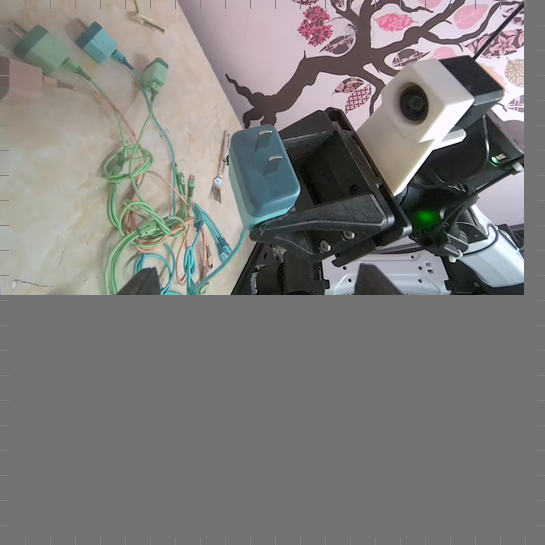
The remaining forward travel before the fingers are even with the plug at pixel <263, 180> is 4.2 centimeters.
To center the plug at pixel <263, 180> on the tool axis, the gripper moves 0.5 centimeters to the right and 1.1 centimeters up.
